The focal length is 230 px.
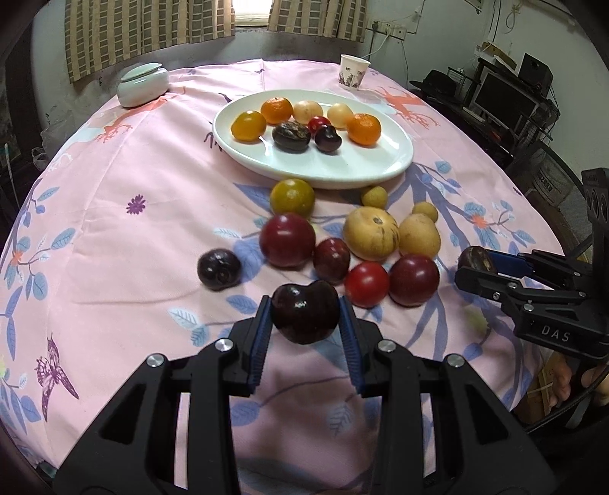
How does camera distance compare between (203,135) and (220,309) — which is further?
(203,135)

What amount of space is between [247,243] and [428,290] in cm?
14.2

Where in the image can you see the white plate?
(343, 171)

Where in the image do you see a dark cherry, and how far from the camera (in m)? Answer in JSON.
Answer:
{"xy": [305, 310], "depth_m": 0.105}

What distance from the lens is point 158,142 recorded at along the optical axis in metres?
0.267

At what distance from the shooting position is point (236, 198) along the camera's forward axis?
213mm

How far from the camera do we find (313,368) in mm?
132

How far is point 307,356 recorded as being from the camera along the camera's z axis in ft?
0.450

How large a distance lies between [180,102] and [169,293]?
403mm

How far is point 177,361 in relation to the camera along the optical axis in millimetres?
71

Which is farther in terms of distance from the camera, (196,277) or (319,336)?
(196,277)

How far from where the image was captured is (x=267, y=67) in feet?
1.724

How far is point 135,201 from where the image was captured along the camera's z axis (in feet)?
0.656

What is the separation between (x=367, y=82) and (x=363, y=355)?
2.212ft

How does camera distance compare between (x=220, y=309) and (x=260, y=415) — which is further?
(x=220, y=309)

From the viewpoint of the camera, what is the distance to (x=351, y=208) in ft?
0.728

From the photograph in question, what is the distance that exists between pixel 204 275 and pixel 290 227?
68 millimetres

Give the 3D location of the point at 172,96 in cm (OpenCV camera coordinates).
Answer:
(-29.8, -32.7, 38.9)

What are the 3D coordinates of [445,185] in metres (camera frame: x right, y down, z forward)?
(0.191, -0.077, 0.270)
